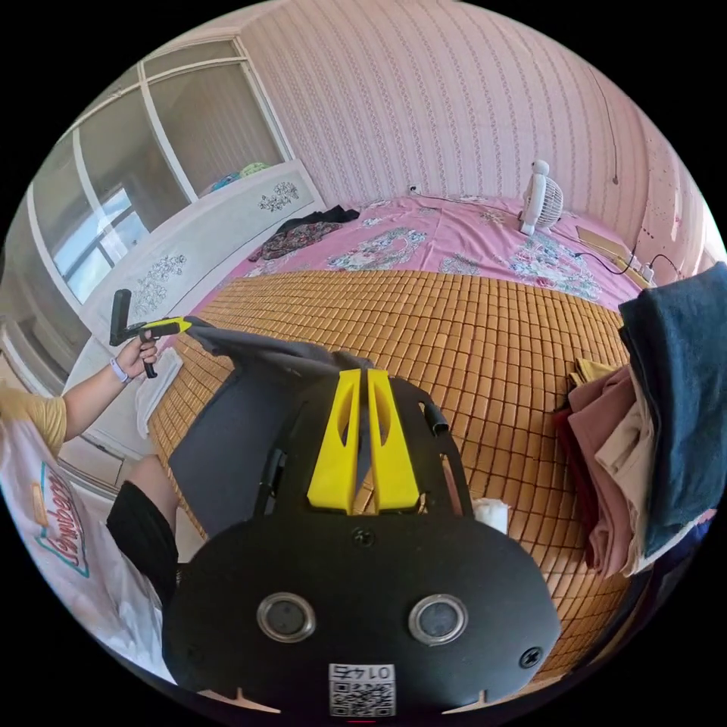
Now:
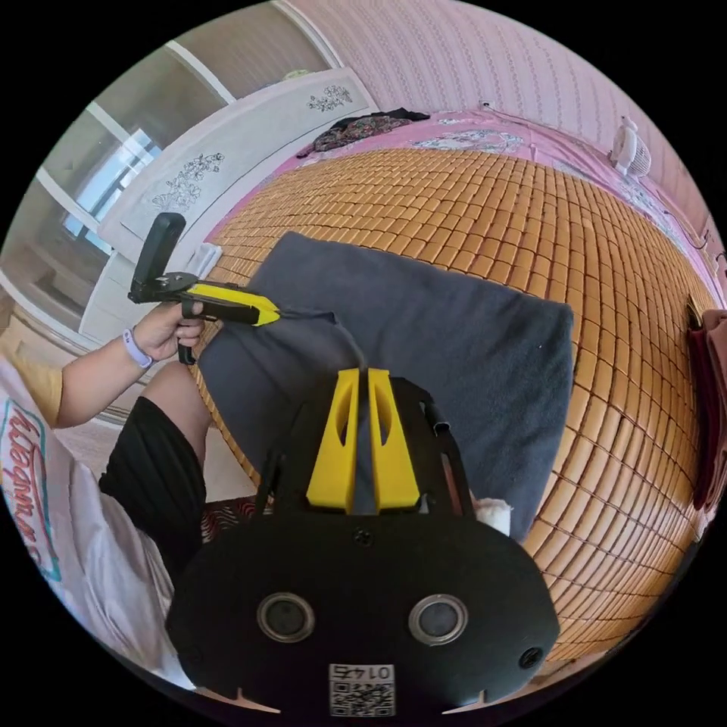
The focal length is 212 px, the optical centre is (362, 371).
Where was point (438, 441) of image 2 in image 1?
on the gripper
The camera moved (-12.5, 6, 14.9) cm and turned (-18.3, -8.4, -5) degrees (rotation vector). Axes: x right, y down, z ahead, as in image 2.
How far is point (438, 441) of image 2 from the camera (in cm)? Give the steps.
In image 1: it moves with the camera, so can't triangulate
Depth by eye ≈ 7.5 cm
